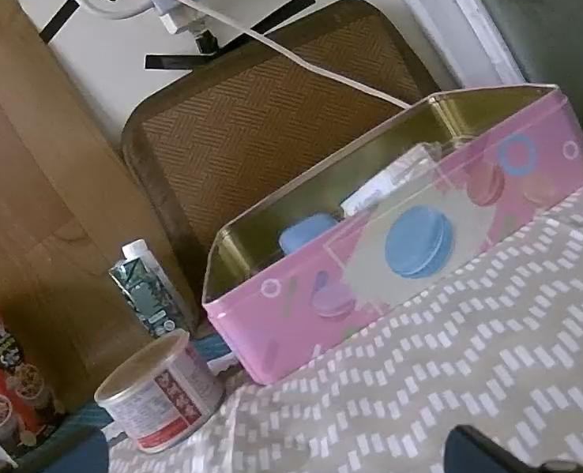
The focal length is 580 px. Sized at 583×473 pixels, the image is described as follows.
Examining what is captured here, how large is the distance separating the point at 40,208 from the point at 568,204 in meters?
0.583

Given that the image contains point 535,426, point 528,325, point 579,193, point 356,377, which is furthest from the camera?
point 579,193

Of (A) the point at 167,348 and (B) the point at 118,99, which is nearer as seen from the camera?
(A) the point at 167,348

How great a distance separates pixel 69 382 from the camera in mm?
708

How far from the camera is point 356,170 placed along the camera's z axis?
659mm

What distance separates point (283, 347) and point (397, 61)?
1.382ft

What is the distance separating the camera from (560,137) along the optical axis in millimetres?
368

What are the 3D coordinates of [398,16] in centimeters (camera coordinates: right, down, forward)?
(13.6, -28.0, 70.1)

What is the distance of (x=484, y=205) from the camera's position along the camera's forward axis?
1.220 ft

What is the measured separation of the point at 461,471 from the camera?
0.114 metres

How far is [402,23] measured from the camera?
27.61 inches

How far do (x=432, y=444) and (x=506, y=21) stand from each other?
0.543 meters

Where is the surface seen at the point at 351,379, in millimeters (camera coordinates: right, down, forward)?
(34, 80, 322)

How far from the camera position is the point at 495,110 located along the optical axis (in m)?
0.520

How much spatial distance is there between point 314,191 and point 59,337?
369 millimetres

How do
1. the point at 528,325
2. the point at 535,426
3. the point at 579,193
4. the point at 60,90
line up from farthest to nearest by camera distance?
the point at 60,90
the point at 579,193
the point at 528,325
the point at 535,426

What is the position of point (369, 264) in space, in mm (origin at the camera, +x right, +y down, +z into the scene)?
(50, 18, 373)

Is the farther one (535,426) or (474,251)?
(474,251)

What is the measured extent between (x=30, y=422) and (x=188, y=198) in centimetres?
32.0

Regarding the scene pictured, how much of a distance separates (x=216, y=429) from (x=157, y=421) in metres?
0.045

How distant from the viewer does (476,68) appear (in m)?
0.684

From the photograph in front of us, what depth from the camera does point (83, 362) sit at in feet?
2.323

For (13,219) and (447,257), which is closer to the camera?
(447,257)
